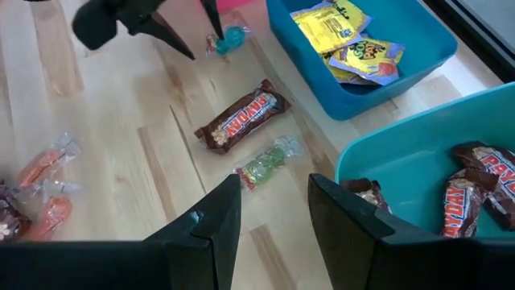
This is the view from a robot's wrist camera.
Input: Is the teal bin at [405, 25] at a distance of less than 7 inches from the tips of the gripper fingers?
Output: Nope
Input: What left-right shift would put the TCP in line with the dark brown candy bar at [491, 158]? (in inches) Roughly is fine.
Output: 8 right
